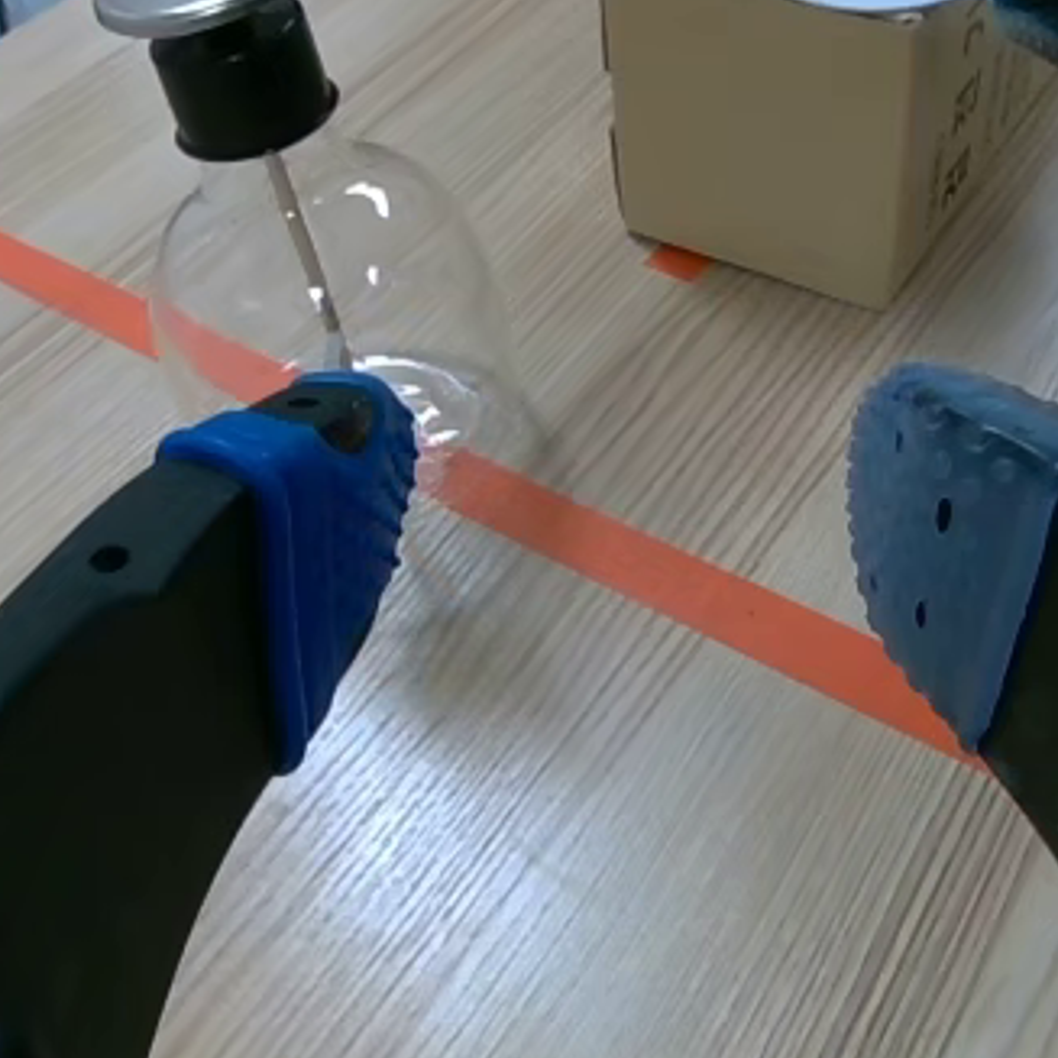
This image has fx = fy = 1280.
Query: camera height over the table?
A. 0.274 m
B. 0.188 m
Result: A
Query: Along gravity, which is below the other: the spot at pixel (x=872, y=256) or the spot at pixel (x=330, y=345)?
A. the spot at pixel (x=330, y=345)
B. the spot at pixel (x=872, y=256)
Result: B
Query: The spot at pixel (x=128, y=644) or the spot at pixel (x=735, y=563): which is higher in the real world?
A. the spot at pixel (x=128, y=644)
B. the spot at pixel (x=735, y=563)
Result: A
